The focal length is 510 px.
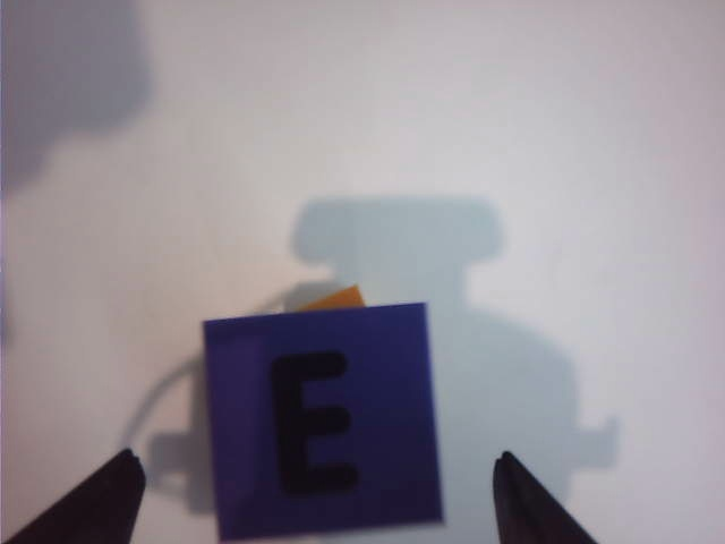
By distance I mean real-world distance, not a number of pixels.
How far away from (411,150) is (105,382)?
0.16m

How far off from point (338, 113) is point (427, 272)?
7.7 cm

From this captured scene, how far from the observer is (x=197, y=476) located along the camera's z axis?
208mm

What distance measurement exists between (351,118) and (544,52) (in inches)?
3.43

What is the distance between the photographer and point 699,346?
0.22 m

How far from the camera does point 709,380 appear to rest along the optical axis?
21.8 centimetres

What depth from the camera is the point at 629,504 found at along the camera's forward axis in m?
0.21

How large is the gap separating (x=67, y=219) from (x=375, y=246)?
126mm

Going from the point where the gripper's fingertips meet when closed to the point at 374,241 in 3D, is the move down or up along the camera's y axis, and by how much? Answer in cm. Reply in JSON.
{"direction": "up", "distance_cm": 4.9}

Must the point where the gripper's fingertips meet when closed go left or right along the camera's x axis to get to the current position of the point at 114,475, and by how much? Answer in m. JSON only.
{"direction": "left", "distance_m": 0.034}

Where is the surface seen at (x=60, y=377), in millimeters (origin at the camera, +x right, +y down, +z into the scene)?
(-124, 43, 208)

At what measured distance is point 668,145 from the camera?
222 mm

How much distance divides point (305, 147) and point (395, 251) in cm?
5.8

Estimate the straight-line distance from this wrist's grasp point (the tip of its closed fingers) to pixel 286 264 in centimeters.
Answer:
12.7

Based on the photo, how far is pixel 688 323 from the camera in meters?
0.22

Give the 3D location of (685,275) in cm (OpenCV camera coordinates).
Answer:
(13.4, 0.2, 21.9)

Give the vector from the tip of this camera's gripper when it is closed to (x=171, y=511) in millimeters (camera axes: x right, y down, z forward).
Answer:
(-70, 59, 110)

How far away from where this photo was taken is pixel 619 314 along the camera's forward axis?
218mm

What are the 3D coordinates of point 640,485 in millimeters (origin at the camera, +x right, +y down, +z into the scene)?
(112, 89, 214)

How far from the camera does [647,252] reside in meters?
0.22

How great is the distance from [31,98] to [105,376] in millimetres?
119

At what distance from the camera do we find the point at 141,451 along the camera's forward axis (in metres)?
0.21
